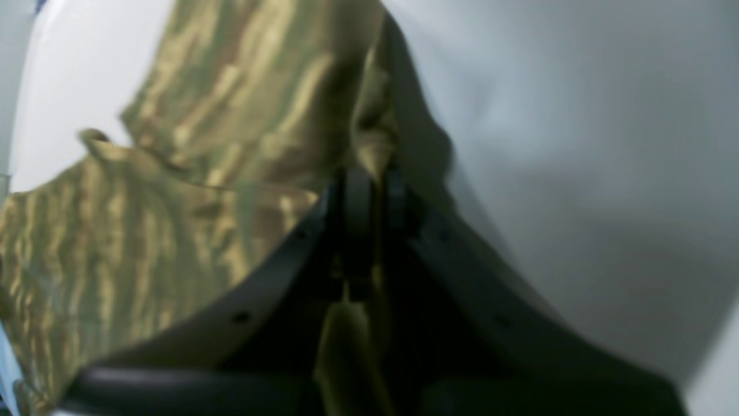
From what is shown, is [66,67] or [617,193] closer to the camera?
[617,193]

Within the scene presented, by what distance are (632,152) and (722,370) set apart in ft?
0.200

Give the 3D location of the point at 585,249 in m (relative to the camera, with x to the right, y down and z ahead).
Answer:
(0.066, 0.013, 0.097)

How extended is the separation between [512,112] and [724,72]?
5.3cm

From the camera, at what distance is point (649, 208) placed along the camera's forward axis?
89mm

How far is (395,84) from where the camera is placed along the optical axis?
0.426 feet

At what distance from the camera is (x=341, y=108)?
0.143 meters

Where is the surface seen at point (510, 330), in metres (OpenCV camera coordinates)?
(0.025, 0.021, 0.055)

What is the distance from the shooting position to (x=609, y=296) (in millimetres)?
92

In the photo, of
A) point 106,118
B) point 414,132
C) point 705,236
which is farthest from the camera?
point 106,118

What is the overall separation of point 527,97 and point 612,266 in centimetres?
6.0

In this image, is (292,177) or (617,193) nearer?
(617,193)

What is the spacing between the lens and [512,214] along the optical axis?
4.26 inches

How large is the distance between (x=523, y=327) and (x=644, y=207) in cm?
6.5

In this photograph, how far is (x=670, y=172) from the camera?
87 millimetres

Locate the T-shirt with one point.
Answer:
[231,115]

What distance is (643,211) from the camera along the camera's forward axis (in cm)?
9.0

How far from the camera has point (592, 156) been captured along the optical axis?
0.320ft
